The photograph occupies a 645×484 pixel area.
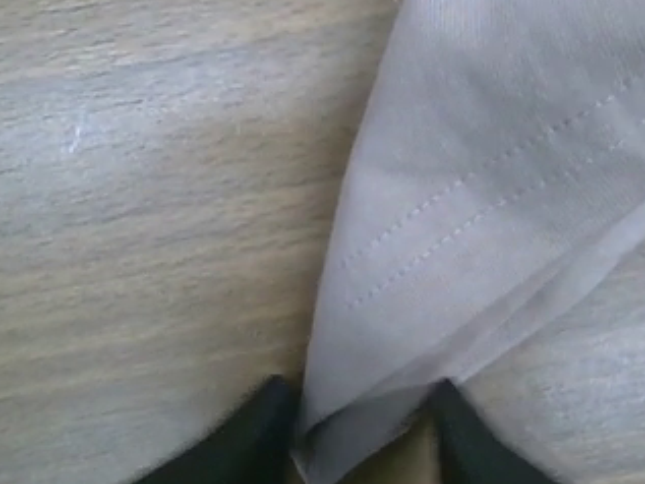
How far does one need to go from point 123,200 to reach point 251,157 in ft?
0.080

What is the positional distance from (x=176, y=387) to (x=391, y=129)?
0.206 feet

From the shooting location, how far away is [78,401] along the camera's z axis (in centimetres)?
15.3

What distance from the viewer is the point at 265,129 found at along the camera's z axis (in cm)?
14.7

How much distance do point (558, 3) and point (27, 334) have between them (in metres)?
0.111

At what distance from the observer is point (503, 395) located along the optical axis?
151 mm

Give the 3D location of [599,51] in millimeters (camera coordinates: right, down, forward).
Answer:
(46, -31, 130)

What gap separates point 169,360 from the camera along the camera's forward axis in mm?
152

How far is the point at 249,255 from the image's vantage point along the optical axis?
0.149m

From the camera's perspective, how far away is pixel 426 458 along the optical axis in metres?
0.153

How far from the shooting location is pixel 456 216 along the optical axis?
0.140 meters

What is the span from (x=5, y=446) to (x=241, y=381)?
0.152 feet

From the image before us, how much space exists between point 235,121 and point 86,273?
3.9 cm

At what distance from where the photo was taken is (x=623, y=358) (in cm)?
15.1

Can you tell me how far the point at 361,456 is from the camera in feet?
0.493

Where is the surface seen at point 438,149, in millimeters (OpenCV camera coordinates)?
(20, -16, 140)

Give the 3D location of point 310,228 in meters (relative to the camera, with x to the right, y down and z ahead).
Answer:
(-0.002, -0.002, 0.149)

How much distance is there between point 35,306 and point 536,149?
95mm
